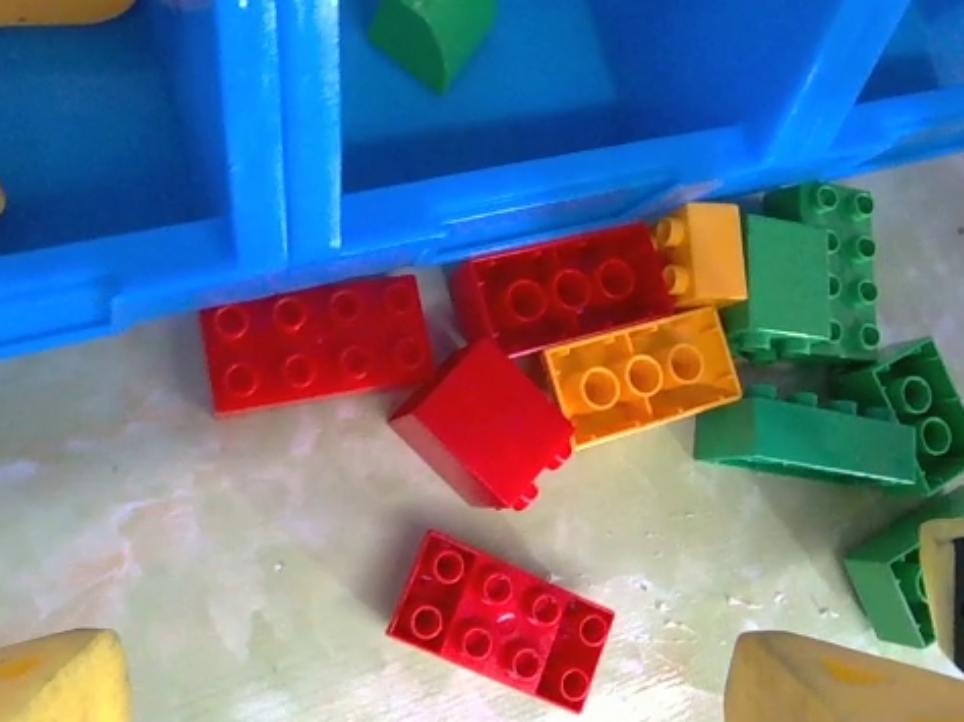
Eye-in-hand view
Input: how much do we shift the wrist sideways to center the fingers on the studs-up red block at (491, 617)
Report lengths in centimeters. Digits only. Positive means left.
Output: -1.8
Input: Determine the left-right offset of the yellow brick at (698, 238) from the fingertips. Report lengths in centimeters. Digits only. Count left as positive.
Output: -8.5
Input: How much reach is still needed along the approach axis to get level with the studs-up red block at (491, 617) in centimeters? Digits only.
Output: 9.7
Input: Along the line the hand is pointing, how far ahead of the fingertips does the yellow brick at (698, 238) lie in centimeters? Digits only.
Output: 17.4
